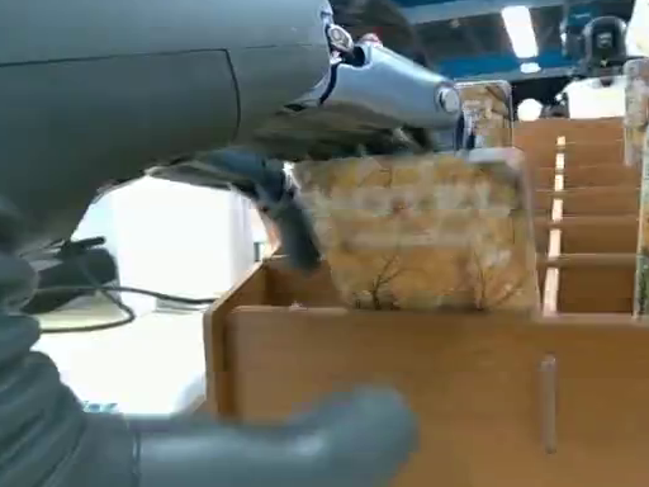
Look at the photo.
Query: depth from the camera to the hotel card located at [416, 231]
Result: Around 131 millimetres.
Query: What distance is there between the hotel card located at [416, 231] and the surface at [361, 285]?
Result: Around 24 millimetres.
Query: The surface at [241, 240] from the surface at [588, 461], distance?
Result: Around 599 millimetres.
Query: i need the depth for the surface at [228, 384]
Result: Around 170 millimetres.
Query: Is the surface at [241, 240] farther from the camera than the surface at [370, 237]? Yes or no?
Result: Yes.
